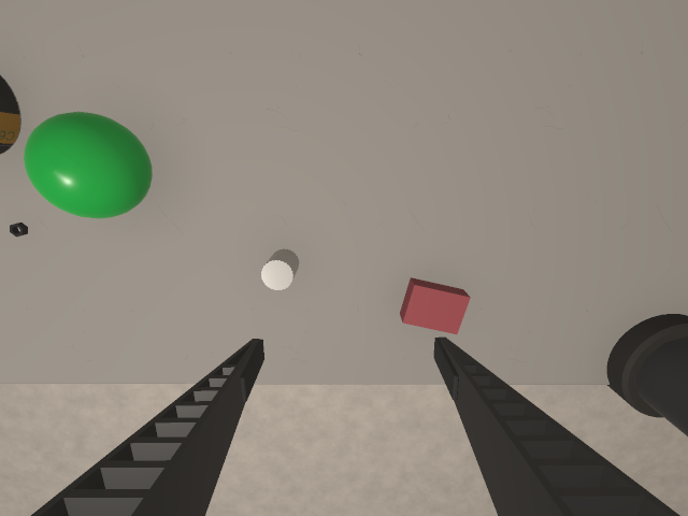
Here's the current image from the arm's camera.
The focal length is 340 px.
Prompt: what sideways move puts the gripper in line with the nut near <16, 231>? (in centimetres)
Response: 26.0cm left, roughly.

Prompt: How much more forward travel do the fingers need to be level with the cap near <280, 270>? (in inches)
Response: 4.1in along the approach axis.

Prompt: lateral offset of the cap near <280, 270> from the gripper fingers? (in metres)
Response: It's 0.048m left.

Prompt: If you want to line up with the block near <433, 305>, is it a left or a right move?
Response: Looks like right.

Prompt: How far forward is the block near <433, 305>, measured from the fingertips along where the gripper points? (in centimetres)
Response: About 12.0cm, forward only.

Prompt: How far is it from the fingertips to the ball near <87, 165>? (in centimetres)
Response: 18.2cm away.

